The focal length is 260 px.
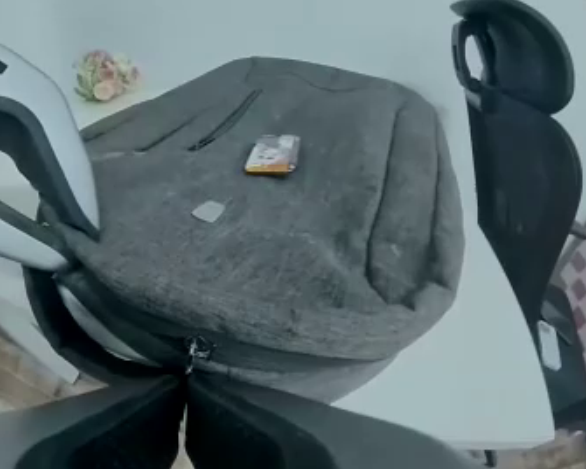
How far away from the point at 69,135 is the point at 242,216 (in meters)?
0.118

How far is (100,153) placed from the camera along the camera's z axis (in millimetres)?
189

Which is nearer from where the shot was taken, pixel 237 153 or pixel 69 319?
pixel 69 319

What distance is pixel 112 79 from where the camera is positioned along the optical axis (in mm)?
422

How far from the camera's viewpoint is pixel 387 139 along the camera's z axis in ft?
0.812

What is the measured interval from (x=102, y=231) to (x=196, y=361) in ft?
0.283

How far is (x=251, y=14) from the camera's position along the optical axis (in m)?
0.591

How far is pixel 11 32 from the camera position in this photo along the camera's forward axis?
1.248ft

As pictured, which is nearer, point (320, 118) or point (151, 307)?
point (151, 307)

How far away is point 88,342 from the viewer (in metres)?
0.100

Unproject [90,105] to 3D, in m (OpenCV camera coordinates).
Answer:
(-0.399, -0.286, 0.411)

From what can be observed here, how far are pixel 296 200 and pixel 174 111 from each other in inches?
7.75

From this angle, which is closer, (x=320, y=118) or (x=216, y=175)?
(x=216, y=175)

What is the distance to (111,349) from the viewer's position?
10.2 centimetres

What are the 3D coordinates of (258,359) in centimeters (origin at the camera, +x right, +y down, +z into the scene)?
(-1.2, 5.3, 10.7)

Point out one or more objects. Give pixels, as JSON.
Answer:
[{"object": "black office chair", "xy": [515, 135]}]

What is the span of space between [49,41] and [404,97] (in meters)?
1.027

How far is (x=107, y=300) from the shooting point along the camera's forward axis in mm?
100
